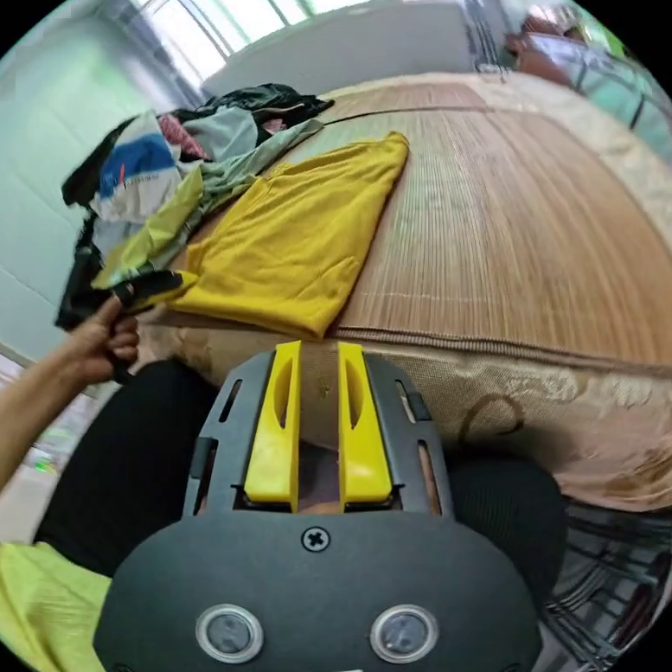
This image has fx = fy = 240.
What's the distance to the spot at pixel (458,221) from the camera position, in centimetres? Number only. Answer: 27.1
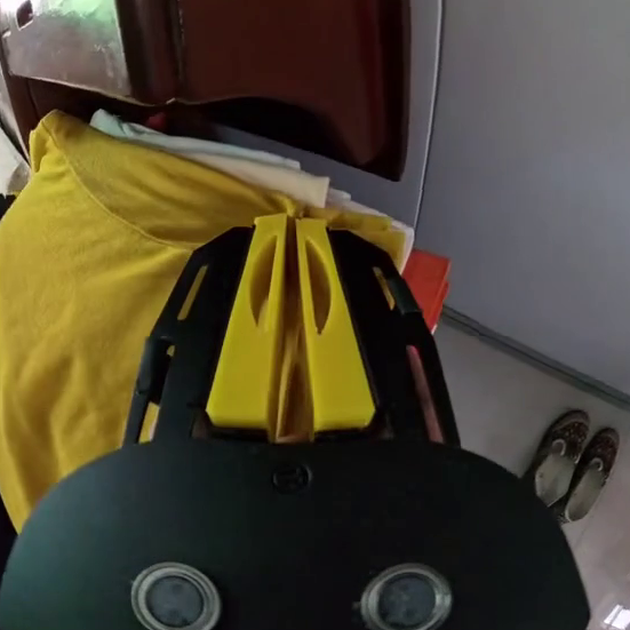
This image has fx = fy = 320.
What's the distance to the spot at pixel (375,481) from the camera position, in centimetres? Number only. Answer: 5.2
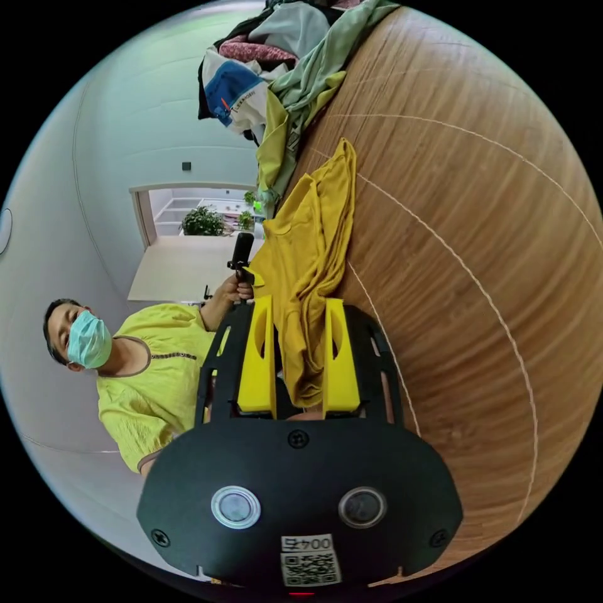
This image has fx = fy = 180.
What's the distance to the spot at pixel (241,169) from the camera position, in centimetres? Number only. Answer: 170.2
